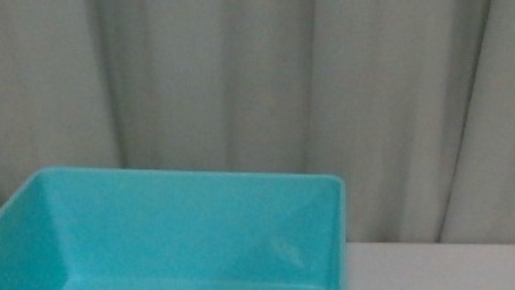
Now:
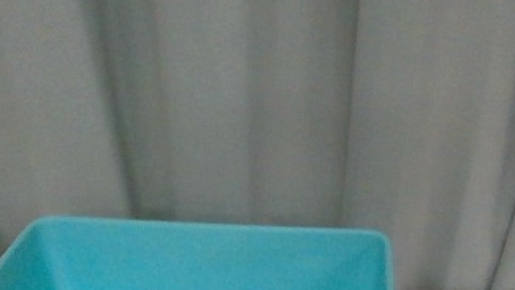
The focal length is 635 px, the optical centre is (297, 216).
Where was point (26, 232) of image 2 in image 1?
[29, 181]
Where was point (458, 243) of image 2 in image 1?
[408, 196]
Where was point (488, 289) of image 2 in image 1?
[438, 239]
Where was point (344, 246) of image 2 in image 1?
[306, 190]
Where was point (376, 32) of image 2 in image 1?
[329, 6]
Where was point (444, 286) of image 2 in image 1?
[399, 236]
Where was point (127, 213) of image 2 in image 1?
[118, 166]
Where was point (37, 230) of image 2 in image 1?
[39, 178]
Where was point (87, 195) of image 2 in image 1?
[83, 154]
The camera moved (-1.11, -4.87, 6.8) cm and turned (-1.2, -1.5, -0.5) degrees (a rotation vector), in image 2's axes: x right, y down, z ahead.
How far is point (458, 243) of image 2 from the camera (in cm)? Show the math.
Same point in image 1: (408, 196)
Lens distortion: small
Corrected for the turn = (408, 196) rotated by (1.2, 1.5, 0.5) degrees = (426, 184)
Disparity in y = 184 − 243 = -59 px
Pixels from centre = 184 − 216 = -32 px
Depth = (focal length × move down − pixels from centre × move ahead) / disparity = (635 × (-4.87) − (-32) × 6.8) / (-59) = (-3092.45 − (-217.6)) / (-59) = -2874.85 / (-59) = 48.7 cm
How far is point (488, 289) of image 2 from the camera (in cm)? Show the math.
Same point in image 1: (438, 239)
Lens distortion: small
Corrected for the turn = (438, 239) rotated by (1.2, 1.5, 0.5) degrees = (455, 227)
Disparity in y = 227 − 289 = -62 px
Pixels from centre = 227 − 216 = 11 px
Depth = (focal length × move down − pixels from centre × move ahead) / disparity = (635 × (-4.87) − 11 × 6.8) / (-62) = (-3092.45 − 74.8) / (-62) = -3167.25 / (-62) = 51.1 cm
